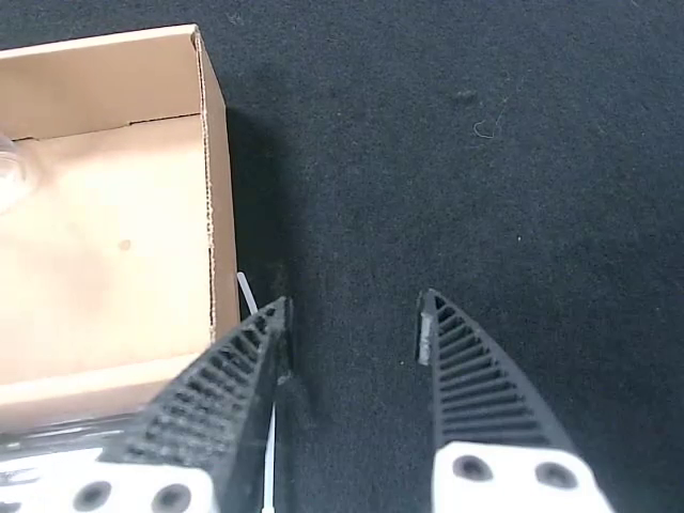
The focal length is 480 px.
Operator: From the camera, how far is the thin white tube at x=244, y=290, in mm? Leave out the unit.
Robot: 203
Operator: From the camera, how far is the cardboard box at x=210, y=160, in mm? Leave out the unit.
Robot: 183
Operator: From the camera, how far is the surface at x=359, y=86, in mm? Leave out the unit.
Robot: 252
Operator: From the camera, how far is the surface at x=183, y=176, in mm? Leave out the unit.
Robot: 232
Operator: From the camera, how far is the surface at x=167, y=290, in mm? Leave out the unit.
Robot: 209
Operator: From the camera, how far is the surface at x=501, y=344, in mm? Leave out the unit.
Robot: 192
